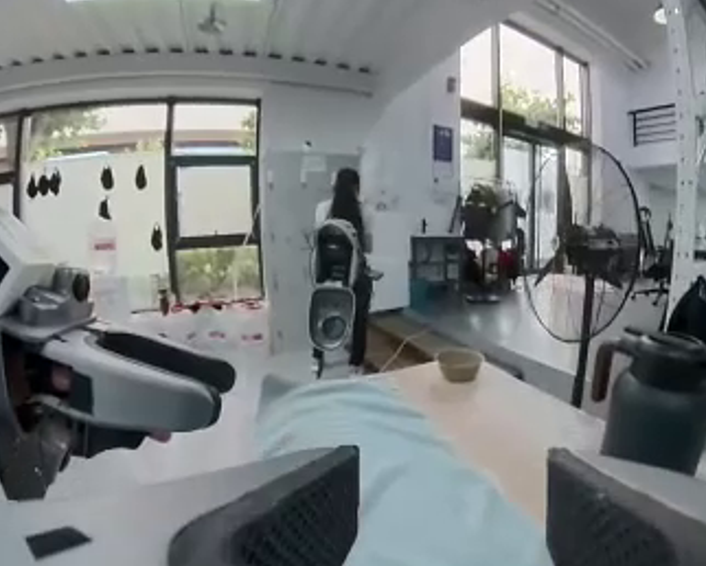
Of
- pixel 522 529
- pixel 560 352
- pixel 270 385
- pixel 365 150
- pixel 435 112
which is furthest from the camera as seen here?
pixel 435 112

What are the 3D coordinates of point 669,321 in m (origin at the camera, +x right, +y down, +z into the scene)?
(0.742, 0.094, 0.551)

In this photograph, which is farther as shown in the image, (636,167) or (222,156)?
(636,167)

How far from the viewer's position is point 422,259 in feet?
12.550

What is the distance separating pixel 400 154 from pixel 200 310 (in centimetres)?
270.8

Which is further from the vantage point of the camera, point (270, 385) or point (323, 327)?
point (323, 327)

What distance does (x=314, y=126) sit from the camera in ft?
11.358

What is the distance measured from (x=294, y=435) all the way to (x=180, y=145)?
372.9cm

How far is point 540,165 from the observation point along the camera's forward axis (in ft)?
14.520

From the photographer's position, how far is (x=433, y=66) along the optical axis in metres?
2.629

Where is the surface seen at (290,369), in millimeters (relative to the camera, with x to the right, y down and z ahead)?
(-545, 728, 2833)

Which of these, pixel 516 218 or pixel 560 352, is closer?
pixel 560 352

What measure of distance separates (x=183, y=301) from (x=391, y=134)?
2.940 metres

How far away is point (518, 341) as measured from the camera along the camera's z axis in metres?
2.188

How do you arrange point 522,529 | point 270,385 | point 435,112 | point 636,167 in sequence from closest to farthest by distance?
point 522,529
point 270,385
point 435,112
point 636,167

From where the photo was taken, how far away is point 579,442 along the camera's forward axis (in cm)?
42.7

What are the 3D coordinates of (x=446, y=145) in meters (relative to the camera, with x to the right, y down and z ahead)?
(1.119, -1.761, 3.904)

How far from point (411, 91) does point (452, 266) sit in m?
2.257

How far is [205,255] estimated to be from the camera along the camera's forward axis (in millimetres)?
3583

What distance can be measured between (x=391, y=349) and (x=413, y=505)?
240.2 centimetres

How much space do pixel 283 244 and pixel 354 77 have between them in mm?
1999

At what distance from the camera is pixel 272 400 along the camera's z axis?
0.677 m

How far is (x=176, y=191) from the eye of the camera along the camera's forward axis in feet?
11.250
